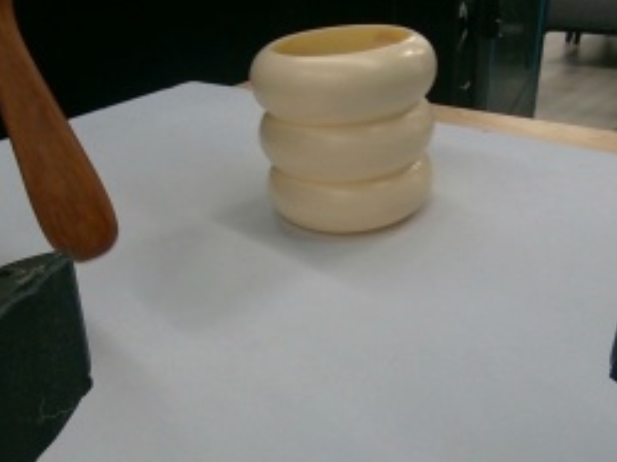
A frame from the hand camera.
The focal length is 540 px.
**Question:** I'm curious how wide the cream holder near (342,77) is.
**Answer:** About 10 centimeters.

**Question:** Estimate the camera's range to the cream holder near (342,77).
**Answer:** About 26 centimeters.

